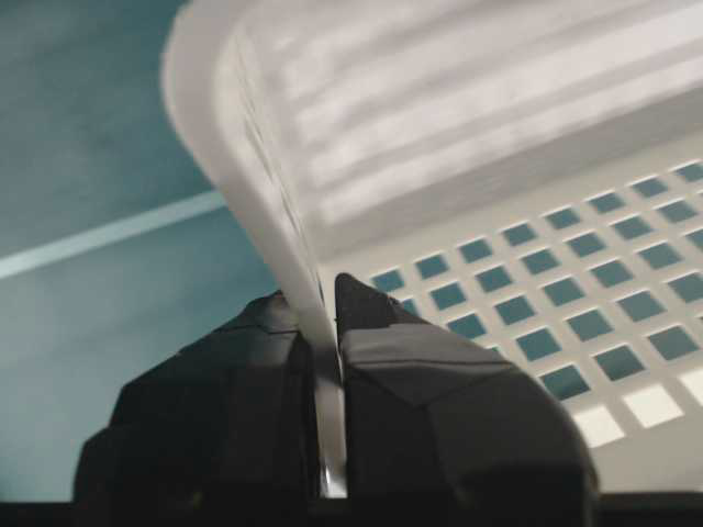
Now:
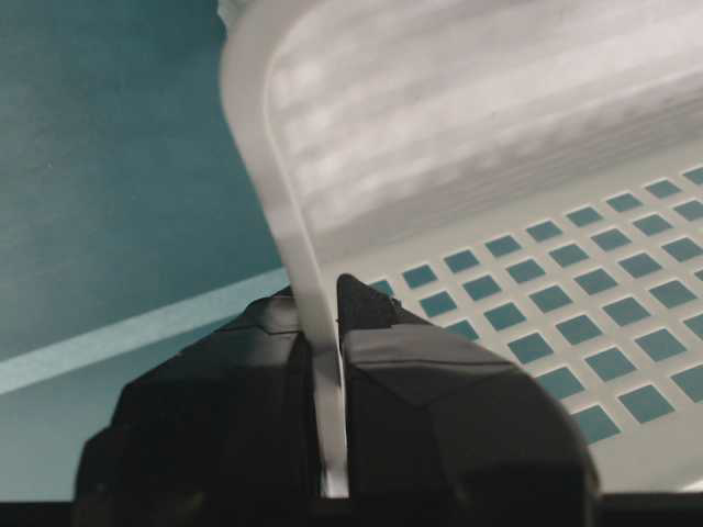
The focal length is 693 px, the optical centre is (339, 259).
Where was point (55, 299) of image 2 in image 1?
[131, 184]
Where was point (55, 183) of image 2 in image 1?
[132, 123]
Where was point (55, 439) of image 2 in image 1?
[129, 266]
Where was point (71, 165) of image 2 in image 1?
[140, 113]
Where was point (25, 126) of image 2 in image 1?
[119, 95]
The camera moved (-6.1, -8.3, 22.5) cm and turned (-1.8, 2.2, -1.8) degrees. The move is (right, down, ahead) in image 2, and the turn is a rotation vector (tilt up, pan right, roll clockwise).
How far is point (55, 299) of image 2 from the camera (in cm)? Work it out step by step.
Match in image 1: (131, 184)
Lens distortion: small
With the camera's turn undone = (131, 184) rotated by (1.8, -2.2, 1.8) degrees = (104, 154)
Disparity in y = 154 − 299 = -145 px
Pixels from centre = 154 − 259 = -105 px
Depth = (focal length × move down − pixels from centre × move ahead) ÷ disparity = (693 × (-8.3) − (-105) × 22.5) ÷ (-145) = (-5751.9 − (-2362.5)) ÷ (-145) = -3389.4 ÷ (-145) = 23.4 cm
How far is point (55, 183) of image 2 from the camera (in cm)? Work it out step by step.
Match in image 1: (132, 123)
Lens distortion: small
With the camera's turn undone = (132, 123) rotated by (1.8, -2.2, 1.8) degrees = (106, 91)
Disparity in y = 91 − 183 = -92 px
Pixels from centre = 91 − 259 = -168 px
Depth = (focal length × move down − pixels from centre × move ahead) ÷ disparity = (693 × (-8.3) − (-168) × 22.5) ÷ (-92) = (-5751.9 − (-3780)) ÷ (-92) = -1971.9 ÷ (-92) = 21.4 cm
